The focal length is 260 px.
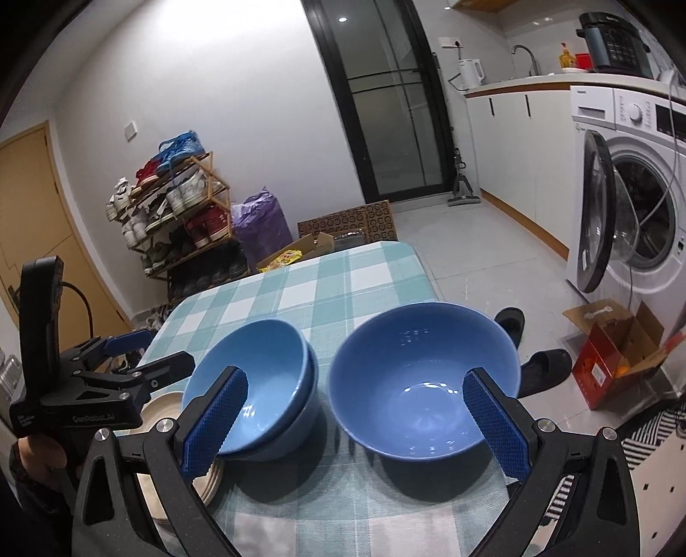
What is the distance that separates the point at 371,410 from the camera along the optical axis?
0.820 ft

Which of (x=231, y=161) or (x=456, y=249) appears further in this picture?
(x=456, y=249)

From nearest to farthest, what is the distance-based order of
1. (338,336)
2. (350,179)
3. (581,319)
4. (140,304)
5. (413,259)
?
(338,336)
(413,259)
(581,319)
(350,179)
(140,304)

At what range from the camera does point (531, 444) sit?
5.5 cm

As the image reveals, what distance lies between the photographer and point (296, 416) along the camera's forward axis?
200mm

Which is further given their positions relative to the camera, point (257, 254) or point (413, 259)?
point (257, 254)

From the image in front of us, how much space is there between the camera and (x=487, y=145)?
1.426 meters

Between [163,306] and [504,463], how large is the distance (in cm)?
195.1

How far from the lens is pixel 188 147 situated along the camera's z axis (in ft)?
2.899

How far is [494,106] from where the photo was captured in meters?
1.114

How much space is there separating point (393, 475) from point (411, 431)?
0.050m

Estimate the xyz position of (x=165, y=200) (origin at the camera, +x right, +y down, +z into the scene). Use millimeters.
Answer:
(-910, -456, 951)

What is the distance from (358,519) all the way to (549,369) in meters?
0.712

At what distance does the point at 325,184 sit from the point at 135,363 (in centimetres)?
154.4

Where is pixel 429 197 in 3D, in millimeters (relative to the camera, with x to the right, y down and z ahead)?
(576, -771, 1906)

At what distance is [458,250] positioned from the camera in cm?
134.1

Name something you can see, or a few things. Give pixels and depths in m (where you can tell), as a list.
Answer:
- single blue bowl (420,386): 0.279 m
- red carton (613,360)
- beige plate (167,411): 0.301 m

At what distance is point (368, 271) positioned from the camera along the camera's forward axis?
0.524m
